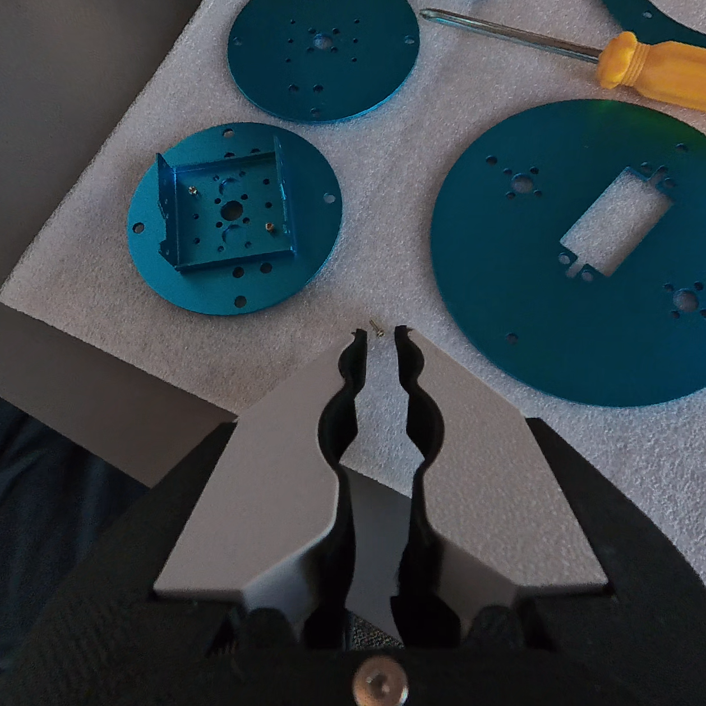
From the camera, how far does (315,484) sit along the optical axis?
8.0 cm

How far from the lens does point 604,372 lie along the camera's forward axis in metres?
0.14

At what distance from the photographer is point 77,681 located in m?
0.06

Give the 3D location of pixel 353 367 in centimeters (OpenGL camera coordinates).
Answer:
(0.2, -0.4, -12.2)

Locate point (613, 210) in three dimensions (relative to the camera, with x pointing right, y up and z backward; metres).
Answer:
(0.097, 0.052, -0.160)

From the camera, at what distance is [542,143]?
0.17m

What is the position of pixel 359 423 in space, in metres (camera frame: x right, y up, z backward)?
(0.004, -0.024, -0.150)

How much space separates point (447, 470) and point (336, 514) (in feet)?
0.07

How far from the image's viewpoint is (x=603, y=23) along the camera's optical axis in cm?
18.4

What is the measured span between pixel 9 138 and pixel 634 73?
0.25 metres

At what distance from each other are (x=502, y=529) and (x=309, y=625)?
100 mm

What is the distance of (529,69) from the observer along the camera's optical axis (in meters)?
0.18

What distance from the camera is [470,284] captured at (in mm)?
157

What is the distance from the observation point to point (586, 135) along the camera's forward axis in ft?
0.55

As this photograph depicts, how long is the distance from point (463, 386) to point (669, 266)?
104mm

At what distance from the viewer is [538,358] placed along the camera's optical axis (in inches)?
5.77
